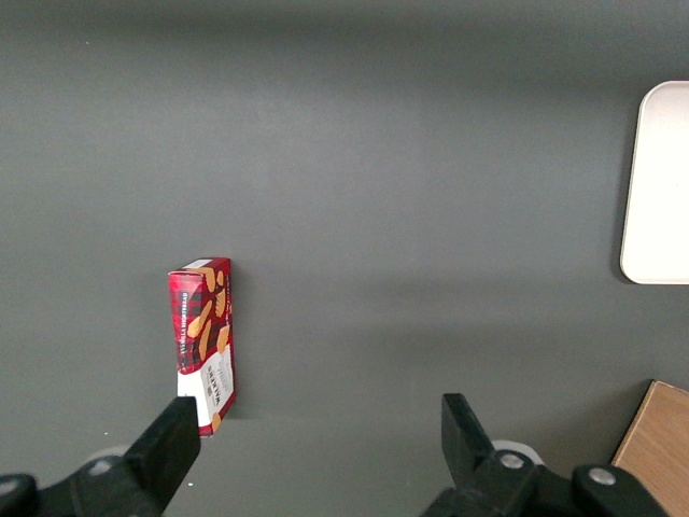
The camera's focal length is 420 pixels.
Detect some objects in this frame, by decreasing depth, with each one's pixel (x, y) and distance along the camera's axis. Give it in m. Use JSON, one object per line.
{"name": "white tray", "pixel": [656, 236], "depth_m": 0.544}
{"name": "brown wooden block", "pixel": [655, 448], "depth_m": 0.535}
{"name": "red cookie box", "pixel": [199, 291], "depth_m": 0.449}

